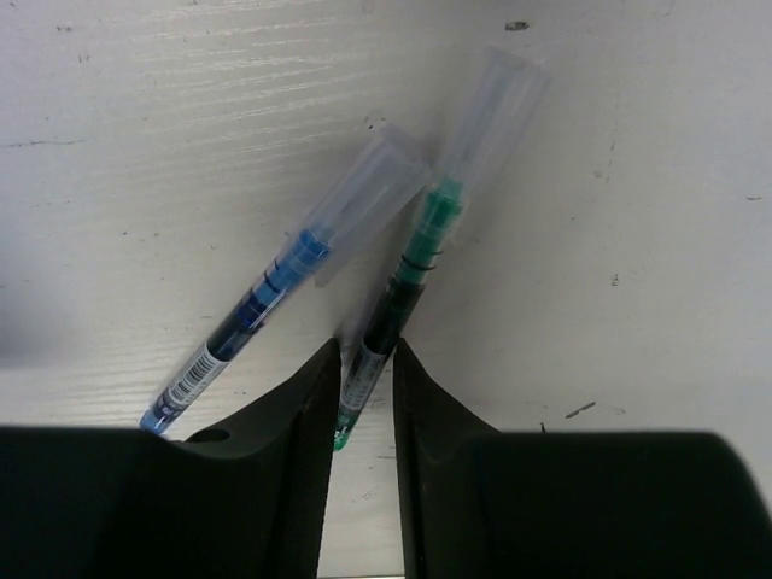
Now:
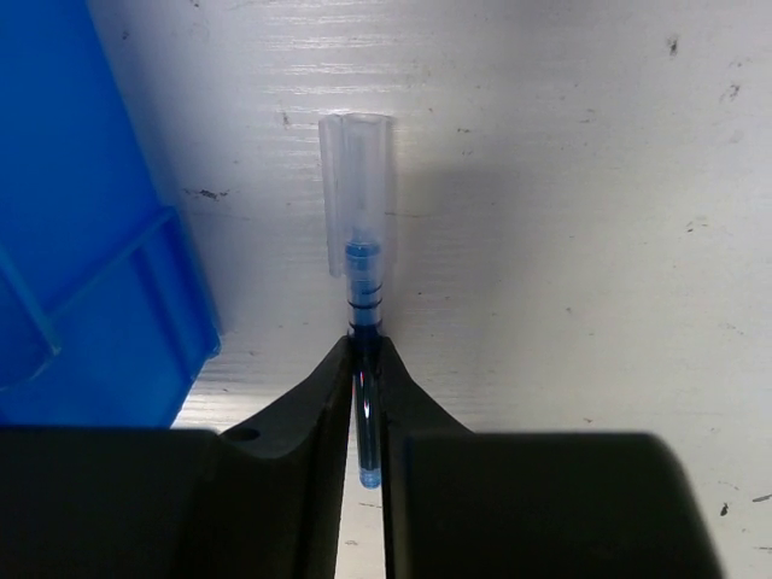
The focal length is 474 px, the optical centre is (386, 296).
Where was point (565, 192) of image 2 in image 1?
[221, 104]
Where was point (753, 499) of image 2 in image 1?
[565, 416]
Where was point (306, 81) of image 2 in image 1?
out of view
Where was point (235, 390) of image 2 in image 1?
[7, 365]
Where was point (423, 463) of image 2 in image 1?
on the gripper
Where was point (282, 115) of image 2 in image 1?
out of view
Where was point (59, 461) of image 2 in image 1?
on the gripper
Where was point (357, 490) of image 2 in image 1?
hidden
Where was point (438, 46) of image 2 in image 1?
out of view
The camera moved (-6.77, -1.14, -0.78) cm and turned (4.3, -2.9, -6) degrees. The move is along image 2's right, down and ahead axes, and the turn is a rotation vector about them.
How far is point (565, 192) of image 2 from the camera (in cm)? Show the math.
Match in image 1: (221, 104)
Lens distortion: small
With the camera's turn undone = (221, 104) rotated by (-4.3, 2.9, 6) degrees = (270, 133)
Disparity in x = 270 - 565 = -295 px
Pixels from centre = 270 - 386 = -116 px
Depth = (focal length * move right - pixels from centre * move ahead) / disparity = (474 * (-6.77) - (-116) * (-0.78)) / (-295) = (-3208.98 - 90.48) / (-295) = -3299.46 / (-295) = 11.2 cm
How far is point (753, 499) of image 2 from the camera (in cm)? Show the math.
Match in image 1: (565, 416)
Lens distortion: small
With the camera's turn undone = (565, 416) rotated by (-4.3, 2.9, 6) degrees = (581, 478)
Disparity in x = 581 - 753 = -172 px
Pixels from centre = 581 - 386 = 195 px
Depth = (focal length * move right - pixels from centre * move ahead) / disparity = (474 * (-6.77) - 195 * (-0.78)) / (-172) = (-3208.98 - (-152.1)) / (-172) = -3056.88 / (-172) = 17.8 cm
